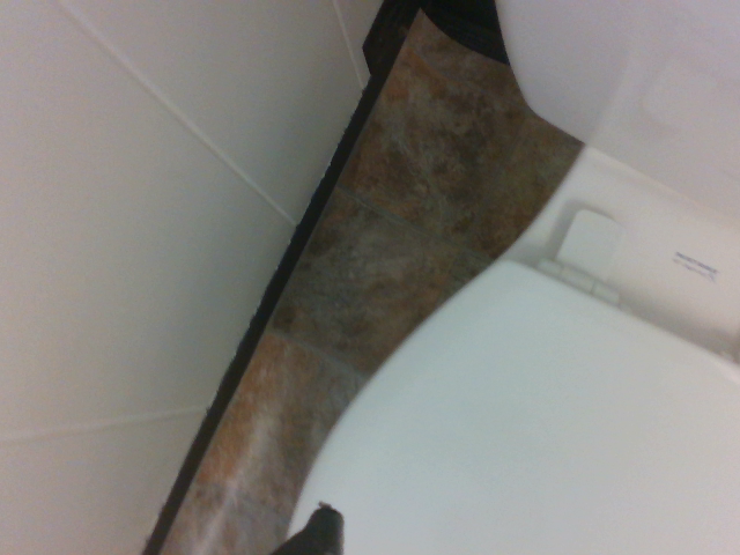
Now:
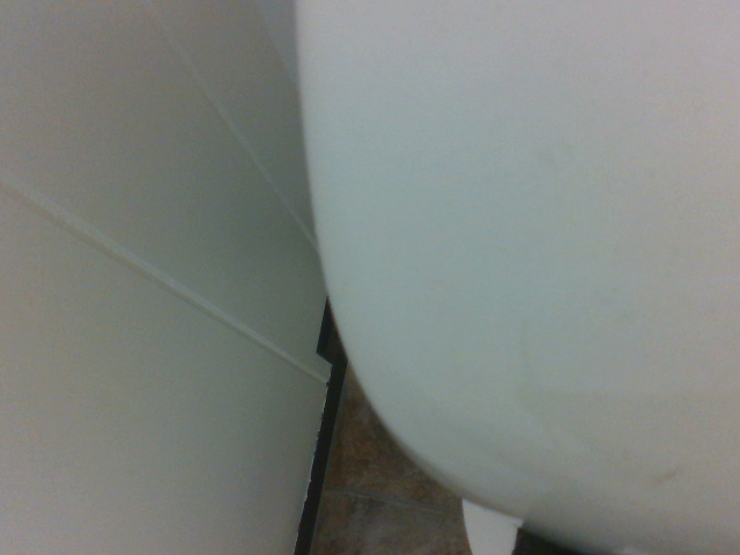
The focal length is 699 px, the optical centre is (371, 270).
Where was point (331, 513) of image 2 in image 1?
[337, 212]
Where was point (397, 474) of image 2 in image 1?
[398, 197]
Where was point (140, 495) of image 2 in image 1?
[223, 55]
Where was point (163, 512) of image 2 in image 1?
[233, 84]
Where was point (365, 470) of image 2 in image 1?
[374, 187]
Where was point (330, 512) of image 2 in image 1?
[337, 211]
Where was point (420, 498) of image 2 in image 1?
[411, 219]
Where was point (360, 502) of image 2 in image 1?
[363, 210]
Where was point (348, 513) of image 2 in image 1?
[351, 216]
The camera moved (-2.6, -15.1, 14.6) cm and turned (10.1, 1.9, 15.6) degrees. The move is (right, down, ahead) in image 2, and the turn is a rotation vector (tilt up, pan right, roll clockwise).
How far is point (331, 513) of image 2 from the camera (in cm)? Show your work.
Same point in image 1: (337, 212)
Lens distortion: small
Corrected for the turn = (337, 212) rotated by (-10.1, -1.9, -15.6) degrees = (316, 349)
Disparity in y = 349 − 513 = -164 px
Pixels from centre = 349 − 270 = 79 px
Depth = (focal length × move down − pixels from centre × move ahead) ÷ disparity = (699 × (-15.1) − 79 × 14.6) ÷ (-164) = (-10554.9 − 1153.4) ÷ (-164) = -11708.3 ÷ (-164) = 71.4 cm
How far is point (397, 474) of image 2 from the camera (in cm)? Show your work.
Same point in image 1: (398, 197)
Lens distortion: small
Corrected for the turn = (398, 197) rotated by (-10.1, -1.9, -15.6) degrees = (371, 318)
Disparity in y = 318 − 474 = -156 px
Pixels from centre = 318 − 270 = 48 px
Depth = (focal length × move down − pixels from centre × move ahead) ÷ disparity = (699 × (-15.1) − 48 × 14.6) ÷ (-156) = (-10554.9 − 700.8) ÷ (-156) = -11255.7 ÷ (-156) = 72.2 cm
